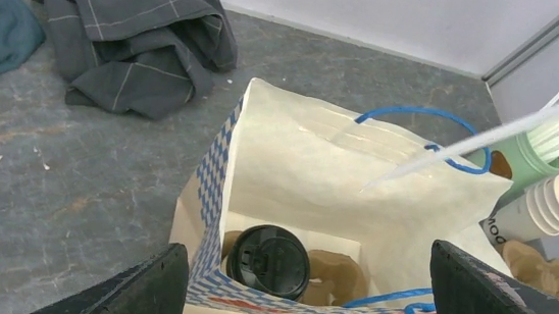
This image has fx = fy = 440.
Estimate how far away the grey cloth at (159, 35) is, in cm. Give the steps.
Physical size ≈ 22.2 cm
Edge pixels: (49, 35), (232, 35)
Size in pixels = 232 - 49 = 183 px
Distance = focal length × physical size / size in pixels = 440 × 22.2 / 183 = 53.4 cm
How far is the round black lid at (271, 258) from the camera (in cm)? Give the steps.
Physical size ≈ 8.5 cm
Edge pixels: (233, 246), (310, 272)
Size in pixels = √((310 - 233)² + (272 - 246)²) = 81 px
Distance = focal length × physical size / size in pixels = 440 × 8.5 / 81 = 46.2 cm
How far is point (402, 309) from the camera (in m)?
0.346
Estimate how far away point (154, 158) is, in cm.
57.1
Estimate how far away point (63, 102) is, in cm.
54.3
